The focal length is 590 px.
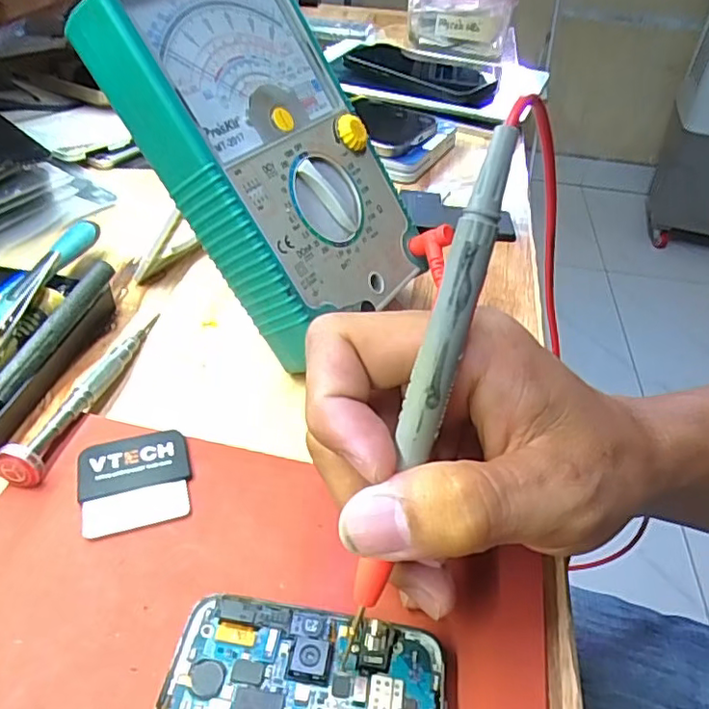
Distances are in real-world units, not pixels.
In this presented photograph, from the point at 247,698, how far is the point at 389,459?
0.08 m

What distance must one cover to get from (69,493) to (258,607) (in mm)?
85

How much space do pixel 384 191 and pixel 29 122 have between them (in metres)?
0.30

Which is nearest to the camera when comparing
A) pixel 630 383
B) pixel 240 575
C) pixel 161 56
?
pixel 240 575

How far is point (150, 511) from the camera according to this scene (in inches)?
8.34

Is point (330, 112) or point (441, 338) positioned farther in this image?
point (330, 112)

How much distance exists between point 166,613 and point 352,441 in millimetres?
91

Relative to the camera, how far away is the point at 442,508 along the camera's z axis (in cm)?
14.0

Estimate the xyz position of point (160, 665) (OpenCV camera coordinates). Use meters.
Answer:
(-0.057, 0.091, 0.175)

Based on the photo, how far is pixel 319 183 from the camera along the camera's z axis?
0.874ft

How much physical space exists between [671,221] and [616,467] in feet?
6.55

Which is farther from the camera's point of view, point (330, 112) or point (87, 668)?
point (330, 112)

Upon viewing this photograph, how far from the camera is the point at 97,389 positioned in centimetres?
25.5

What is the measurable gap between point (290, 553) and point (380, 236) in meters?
0.16

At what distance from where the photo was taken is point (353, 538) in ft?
0.48

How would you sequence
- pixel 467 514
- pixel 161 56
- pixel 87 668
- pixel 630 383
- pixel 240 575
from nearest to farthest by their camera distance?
pixel 467 514
pixel 87 668
pixel 240 575
pixel 161 56
pixel 630 383

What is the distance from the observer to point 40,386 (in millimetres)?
270

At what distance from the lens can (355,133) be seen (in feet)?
0.94

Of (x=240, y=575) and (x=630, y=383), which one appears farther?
(x=630, y=383)

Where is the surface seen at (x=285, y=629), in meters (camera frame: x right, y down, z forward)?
(-0.021, 0.083, 0.179)

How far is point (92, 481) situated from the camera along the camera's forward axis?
0.718ft

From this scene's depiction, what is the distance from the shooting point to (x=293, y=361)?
10.42 inches

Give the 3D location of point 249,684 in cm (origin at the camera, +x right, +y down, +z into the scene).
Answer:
(-2.9, 9.2, 16.6)
